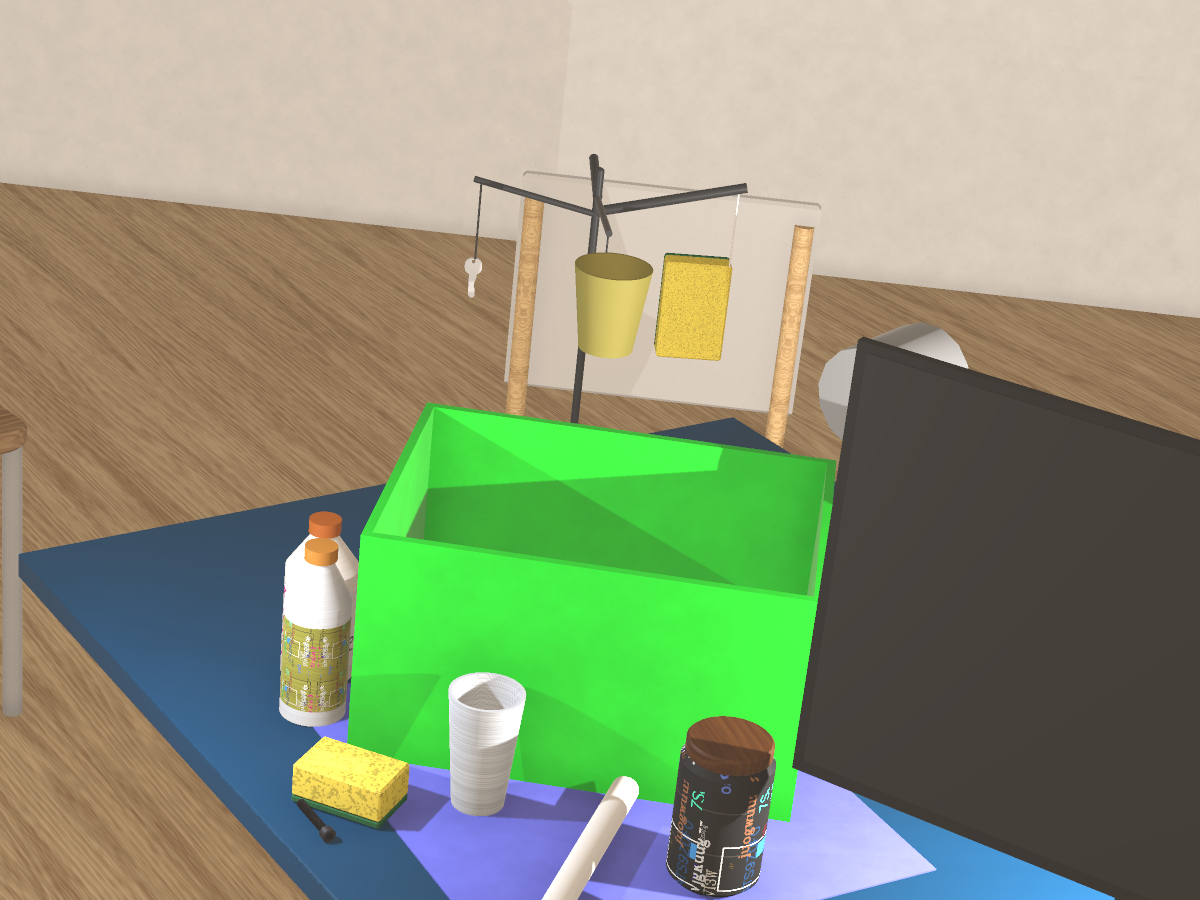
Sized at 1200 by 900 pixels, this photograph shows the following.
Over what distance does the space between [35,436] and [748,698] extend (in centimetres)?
261.6

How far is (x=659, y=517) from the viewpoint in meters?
2.35

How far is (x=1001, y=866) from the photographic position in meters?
2.10

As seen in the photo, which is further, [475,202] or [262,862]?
[475,202]

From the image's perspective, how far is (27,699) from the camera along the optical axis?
3.58 m

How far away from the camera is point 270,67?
5.51m

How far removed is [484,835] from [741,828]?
0.23 m

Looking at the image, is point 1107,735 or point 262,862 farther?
point 262,862

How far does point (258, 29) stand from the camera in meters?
5.47

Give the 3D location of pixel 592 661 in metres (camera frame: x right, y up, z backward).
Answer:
(-0.007, -0.183, -2.086)

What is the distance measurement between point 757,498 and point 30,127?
368.0 centimetres

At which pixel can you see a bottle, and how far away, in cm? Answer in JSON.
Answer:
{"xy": [316, 639], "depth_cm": 215.5}

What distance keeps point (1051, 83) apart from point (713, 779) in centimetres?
374.5

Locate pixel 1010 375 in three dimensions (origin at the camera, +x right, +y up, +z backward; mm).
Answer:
(883, 160, -5173)

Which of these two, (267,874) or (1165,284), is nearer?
(267,874)

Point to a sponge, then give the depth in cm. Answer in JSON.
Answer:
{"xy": [350, 782], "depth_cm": 204.6}

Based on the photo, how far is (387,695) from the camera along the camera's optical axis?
2.12 meters

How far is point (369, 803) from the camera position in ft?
6.71

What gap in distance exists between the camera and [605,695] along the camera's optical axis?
82.59 inches
